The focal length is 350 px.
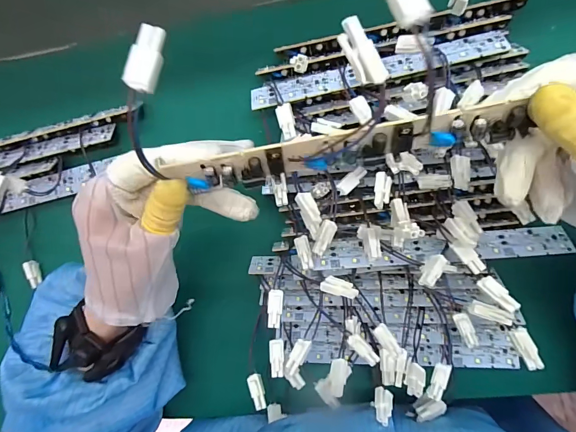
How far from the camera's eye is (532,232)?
27.7 cm

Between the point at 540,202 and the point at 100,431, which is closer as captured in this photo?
the point at 540,202

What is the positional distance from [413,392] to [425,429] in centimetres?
3.9

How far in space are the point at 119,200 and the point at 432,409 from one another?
0.270 meters

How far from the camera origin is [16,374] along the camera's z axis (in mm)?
246

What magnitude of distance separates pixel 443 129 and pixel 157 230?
0.520ft

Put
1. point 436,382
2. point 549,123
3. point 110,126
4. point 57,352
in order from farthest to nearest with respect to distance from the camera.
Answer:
point 110,126 → point 436,382 → point 57,352 → point 549,123

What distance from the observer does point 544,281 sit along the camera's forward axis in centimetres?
30.4

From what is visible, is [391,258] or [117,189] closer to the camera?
[117,189]

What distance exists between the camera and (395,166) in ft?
0.800

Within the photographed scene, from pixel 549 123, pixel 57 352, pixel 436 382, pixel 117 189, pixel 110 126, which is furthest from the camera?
pixel 110 126

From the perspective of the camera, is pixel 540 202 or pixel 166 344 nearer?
pixel 540 202

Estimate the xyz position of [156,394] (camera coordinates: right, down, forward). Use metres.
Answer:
(-0.104, 0.140, 0.276)

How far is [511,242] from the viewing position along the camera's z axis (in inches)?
10.77

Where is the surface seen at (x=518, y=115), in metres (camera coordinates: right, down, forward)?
(0.109, -0.048, 0.170)

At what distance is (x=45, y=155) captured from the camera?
0.326m

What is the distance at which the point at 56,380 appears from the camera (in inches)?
9.65

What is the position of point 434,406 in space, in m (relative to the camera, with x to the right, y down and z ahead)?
(0.112, 0.147, 0.276)

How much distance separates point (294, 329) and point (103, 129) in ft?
0.821

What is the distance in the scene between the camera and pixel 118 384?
23.9 centimetres

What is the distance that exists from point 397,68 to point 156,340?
10.64 inches

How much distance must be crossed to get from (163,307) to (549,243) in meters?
0.286

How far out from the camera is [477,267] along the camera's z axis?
243 mm
